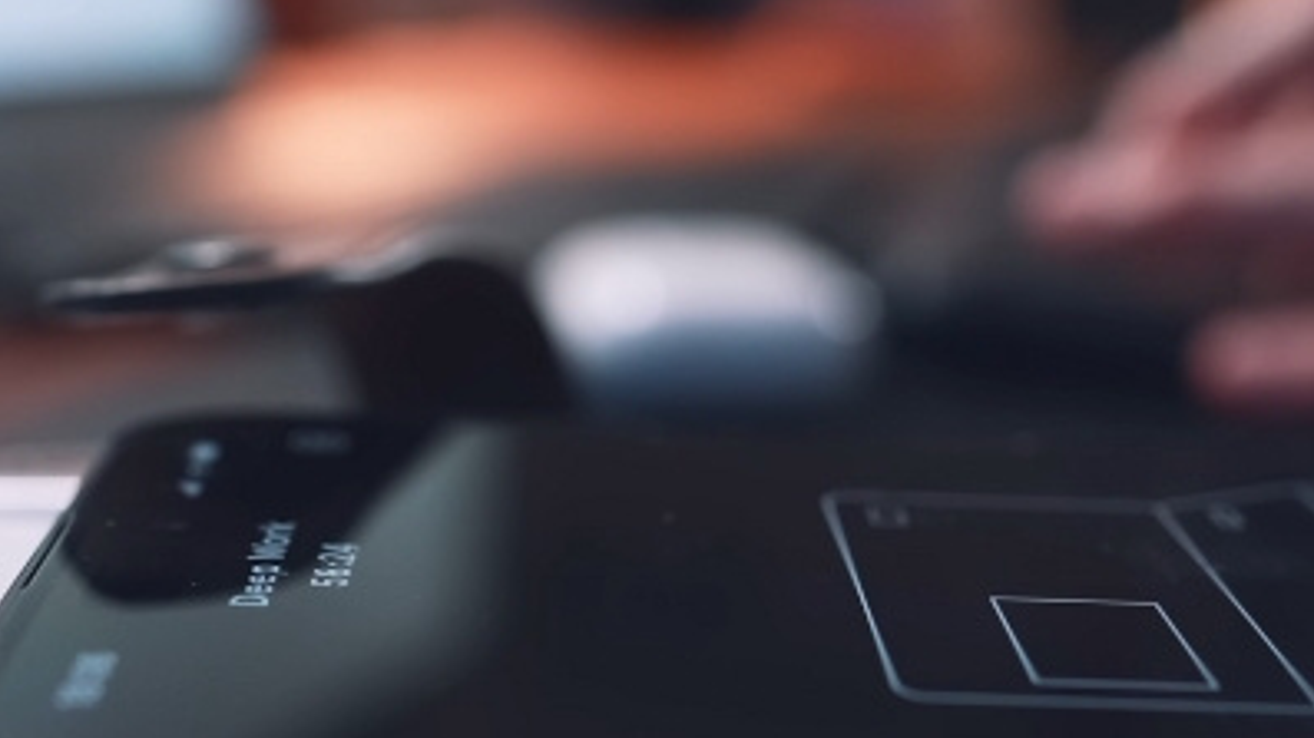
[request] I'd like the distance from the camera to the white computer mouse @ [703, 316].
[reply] 0.461 m
